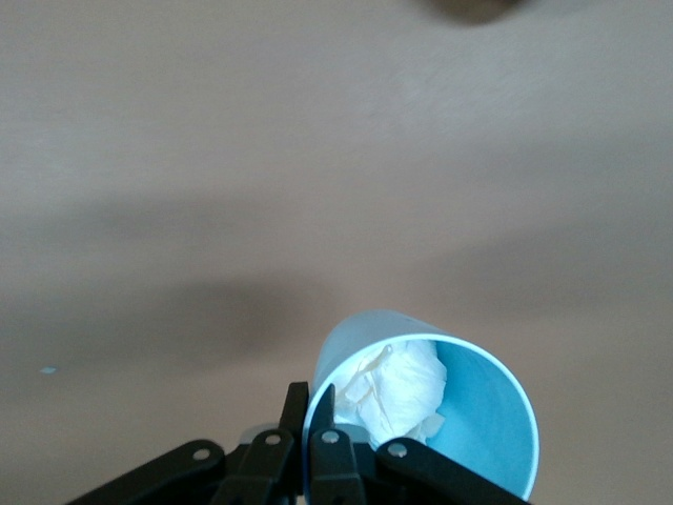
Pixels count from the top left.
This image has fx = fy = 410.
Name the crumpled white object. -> It looks like a crumpled piece of tissue or thin paper.
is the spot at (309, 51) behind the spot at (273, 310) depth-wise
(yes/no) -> No
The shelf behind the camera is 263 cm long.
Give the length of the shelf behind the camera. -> The shelf is 263 cm long.
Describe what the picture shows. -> A black gripper holds the rim of a light blue cup with a crumpled white wad inside, above a plain greyish-beige surface.
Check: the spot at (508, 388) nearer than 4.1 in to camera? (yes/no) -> No
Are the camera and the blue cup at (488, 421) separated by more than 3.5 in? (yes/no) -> Yes
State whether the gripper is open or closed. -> The gripper is closed on the cup's rim.
